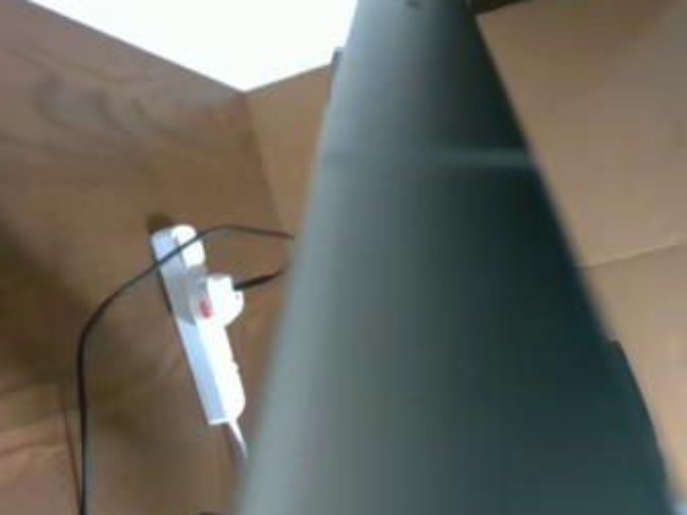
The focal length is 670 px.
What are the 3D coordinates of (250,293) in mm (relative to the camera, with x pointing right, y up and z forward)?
(-121, -49, 898)

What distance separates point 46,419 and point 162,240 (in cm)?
24.5

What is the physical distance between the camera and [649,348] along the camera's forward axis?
975 mm

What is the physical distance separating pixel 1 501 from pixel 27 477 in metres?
0.027

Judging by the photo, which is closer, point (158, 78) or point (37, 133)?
point (37, 133)

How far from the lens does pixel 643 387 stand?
987 mm

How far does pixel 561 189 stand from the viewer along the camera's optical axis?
3.215 ft

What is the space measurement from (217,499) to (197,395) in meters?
0.106

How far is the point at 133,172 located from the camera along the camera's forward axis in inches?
27.16

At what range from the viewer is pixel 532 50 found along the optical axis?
3.182 feet

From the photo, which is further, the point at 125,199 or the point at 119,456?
the point at 125,199

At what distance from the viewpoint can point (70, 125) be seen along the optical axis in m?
0.604

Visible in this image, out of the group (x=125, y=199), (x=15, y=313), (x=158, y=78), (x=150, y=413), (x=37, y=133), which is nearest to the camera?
(x=15, y=313)

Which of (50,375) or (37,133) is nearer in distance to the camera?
(50,375)

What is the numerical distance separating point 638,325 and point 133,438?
0.749 meters

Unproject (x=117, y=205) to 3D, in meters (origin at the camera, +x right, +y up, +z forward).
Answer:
(-0.209, 0.048, 0.642)

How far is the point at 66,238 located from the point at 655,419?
0.873 m

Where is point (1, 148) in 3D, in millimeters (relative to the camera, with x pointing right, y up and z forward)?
(-248, 79, 508)

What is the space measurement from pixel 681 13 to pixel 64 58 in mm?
798

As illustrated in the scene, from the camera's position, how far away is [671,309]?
0.960 meters

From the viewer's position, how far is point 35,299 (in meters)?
0.498

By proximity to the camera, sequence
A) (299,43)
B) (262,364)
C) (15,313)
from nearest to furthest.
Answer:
(15,313)
(262,364)
(299,43)

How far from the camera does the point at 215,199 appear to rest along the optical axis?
87.7 cm
